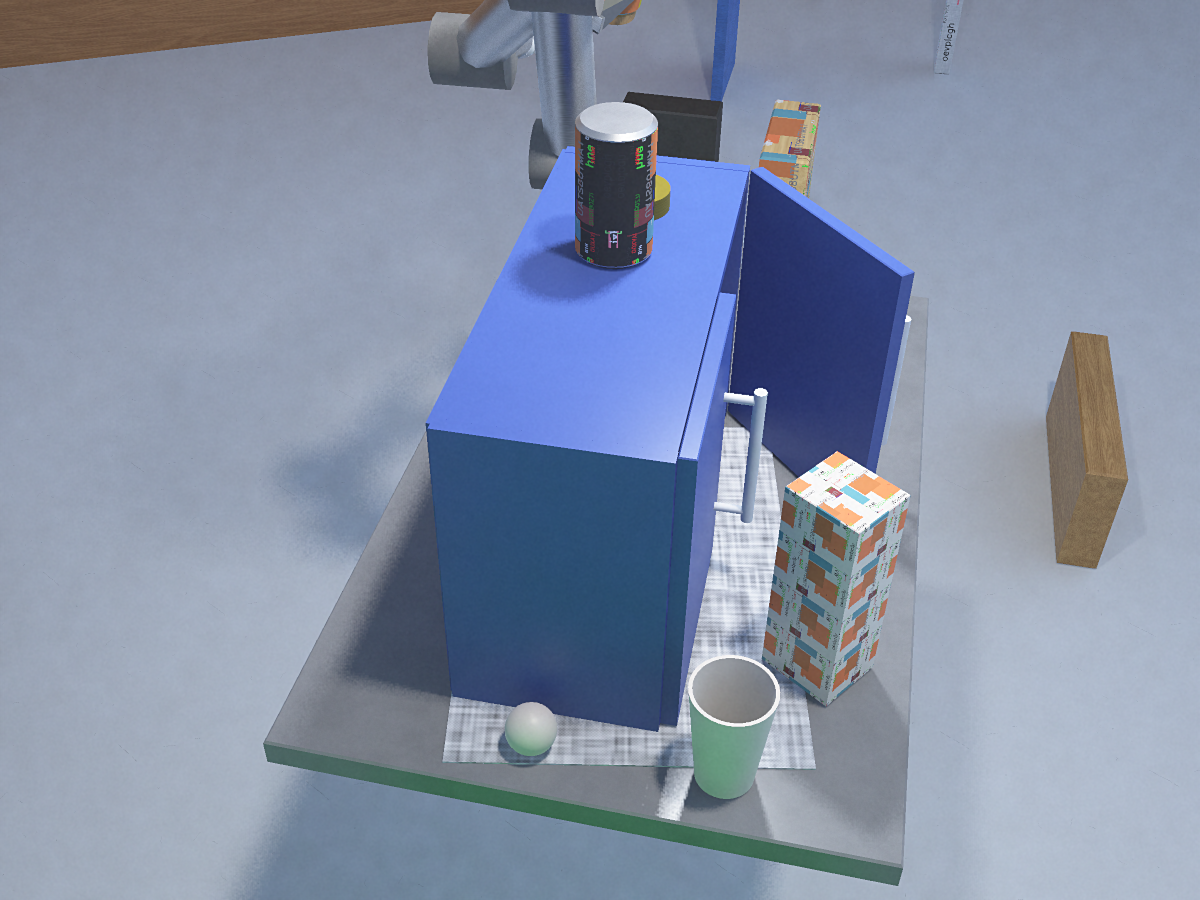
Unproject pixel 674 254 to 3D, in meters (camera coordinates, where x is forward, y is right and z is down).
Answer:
(1.103, 0.063, -0.166)

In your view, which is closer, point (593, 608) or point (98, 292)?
point (593, 608)

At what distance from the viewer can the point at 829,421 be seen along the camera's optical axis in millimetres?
1244

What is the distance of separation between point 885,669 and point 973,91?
3.284 m

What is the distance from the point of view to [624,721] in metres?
1.076

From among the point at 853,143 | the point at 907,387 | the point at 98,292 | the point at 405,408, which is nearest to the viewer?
the point at 907,387

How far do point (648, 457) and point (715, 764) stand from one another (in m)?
0.262

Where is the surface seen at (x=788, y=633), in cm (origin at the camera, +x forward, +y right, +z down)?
(109.2, 15.9, 15.5)

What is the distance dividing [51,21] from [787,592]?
377.3 centimetres

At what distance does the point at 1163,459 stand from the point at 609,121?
6.575 feet

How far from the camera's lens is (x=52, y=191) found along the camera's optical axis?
3.451m

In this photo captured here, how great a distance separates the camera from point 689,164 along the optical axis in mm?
1229

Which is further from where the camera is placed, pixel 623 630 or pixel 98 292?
pixel 98 292

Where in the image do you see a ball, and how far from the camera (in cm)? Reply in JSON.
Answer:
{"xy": [530, 729], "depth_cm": 102.9}

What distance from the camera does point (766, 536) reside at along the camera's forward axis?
49.59 inches

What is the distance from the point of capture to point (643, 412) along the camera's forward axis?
3.064ft

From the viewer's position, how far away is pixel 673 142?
108.82 inches

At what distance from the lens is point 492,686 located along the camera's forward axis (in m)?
1.083

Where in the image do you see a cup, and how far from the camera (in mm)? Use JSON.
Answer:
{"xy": [730, 701], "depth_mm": 1029}
